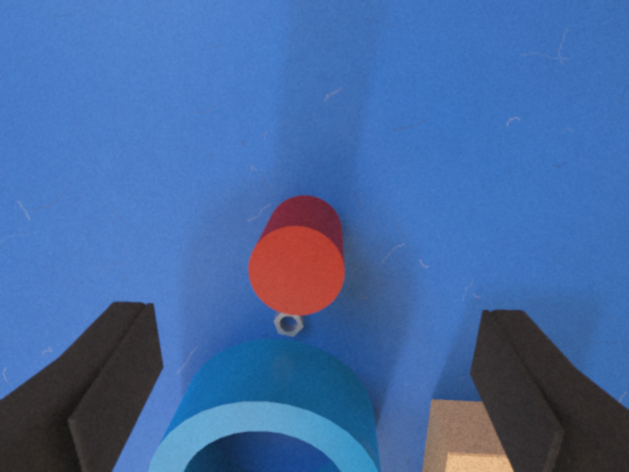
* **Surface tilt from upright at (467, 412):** 0 deg
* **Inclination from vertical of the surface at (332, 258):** 90 deg
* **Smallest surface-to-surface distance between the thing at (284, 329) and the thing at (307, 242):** 0.022 m
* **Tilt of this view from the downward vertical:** 18 deg
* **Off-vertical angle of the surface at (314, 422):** 90 deg
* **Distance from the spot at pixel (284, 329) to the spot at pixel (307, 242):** 0.075 m
